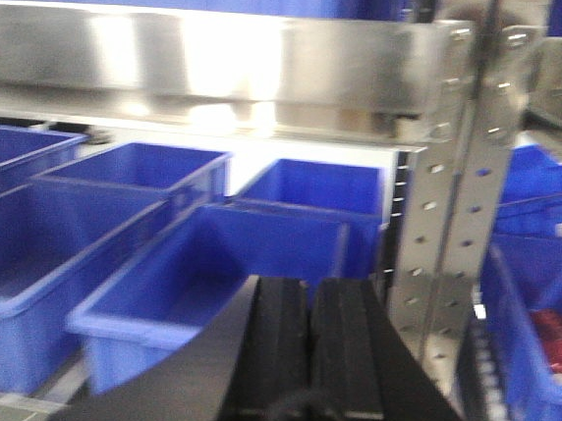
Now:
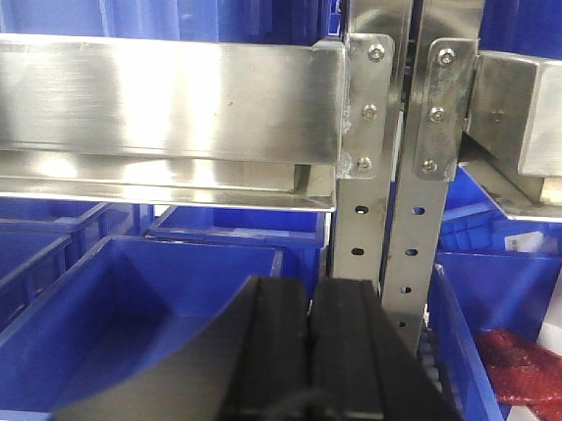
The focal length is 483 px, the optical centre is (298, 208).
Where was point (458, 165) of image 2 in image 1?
[520, 132]
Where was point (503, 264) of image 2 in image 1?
[554, 248]
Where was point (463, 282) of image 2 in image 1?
[514, 263]
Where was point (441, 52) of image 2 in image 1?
[511, 37]
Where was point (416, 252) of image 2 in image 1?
[478, 209]
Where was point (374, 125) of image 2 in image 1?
[452, 96]
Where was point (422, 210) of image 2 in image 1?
[487, 172]
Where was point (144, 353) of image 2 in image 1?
[224, 305]
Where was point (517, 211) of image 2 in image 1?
out of view
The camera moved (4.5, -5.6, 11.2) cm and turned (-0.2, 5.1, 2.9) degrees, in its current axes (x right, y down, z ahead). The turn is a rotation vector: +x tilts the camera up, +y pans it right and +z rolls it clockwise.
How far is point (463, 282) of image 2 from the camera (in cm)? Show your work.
In image 1: (514, 263)
Lens distortion: small
Corrected for the turn = (514, 263) rotated by (0.2, -5.1, -2.9) degrees = (467, 250)
Disparity in y = 250 - 282 = -32 px
Pixels from centre = 250 - 208 = 42 px
Depth = (focal length * move down - pixels from centre * move ahead) / disparity = (483 * (-5.6) - 42 * 11.2) / (-32) = (-2704.8 - 470.4) / (-32) = -3175.2 / (-32) = 99.2 cm
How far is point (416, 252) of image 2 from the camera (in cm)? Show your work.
In image 1: (478, 209)
Lens distortion: small
Corrected for the turn = (478, 209) rotated by (0.2, -5.1, -2.9) degrees = (430, 200)
Disparity in y = 200 - 252 = -52 px
Pixels from centre = 200 - 208 = -8 px
Depth = (focal length * move down - pixels from centre * move ahead) / disparity = (483 * (-5.6) - (-8) * 11.2) / (-52) = (-2704.8 - (-89.6)) / (-52) = -2615.2 / (-52) = 50.3 cm
